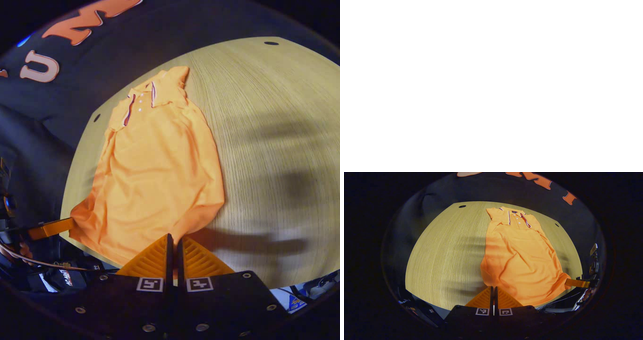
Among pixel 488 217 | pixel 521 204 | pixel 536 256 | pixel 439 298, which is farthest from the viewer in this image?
pixel 521 204

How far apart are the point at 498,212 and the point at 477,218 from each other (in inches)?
5.86

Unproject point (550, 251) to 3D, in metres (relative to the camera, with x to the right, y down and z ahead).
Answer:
(0.265, -0.030, 0.272)

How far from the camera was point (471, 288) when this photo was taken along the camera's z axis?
19.2 cm

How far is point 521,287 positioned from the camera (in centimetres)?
19.7

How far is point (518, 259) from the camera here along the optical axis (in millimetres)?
236

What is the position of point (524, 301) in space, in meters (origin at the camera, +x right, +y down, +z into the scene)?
(0.094, 0.151, 0.177)

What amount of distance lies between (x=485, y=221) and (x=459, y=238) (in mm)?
156

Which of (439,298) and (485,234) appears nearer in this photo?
(439,298)

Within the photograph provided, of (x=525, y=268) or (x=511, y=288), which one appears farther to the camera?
(x=525, y=268)

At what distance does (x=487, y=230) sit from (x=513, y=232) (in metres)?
0.112

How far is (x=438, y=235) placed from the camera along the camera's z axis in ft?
0.849

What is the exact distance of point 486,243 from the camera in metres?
0.258

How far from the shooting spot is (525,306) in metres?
0.067

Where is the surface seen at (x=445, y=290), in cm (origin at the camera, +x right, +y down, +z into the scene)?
(-14.7, 11.5, 17.6)

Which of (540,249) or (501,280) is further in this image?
(540,249)

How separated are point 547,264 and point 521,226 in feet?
0.783

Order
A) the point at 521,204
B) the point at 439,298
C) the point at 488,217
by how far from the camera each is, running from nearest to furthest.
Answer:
the point at 439,298 → the point at 488,217 → the point at 521,204

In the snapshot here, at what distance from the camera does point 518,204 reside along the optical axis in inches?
19.17

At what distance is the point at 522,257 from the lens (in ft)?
0.787

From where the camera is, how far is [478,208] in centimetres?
38.8

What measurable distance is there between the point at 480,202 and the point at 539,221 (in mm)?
509

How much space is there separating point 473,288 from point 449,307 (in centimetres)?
12.1
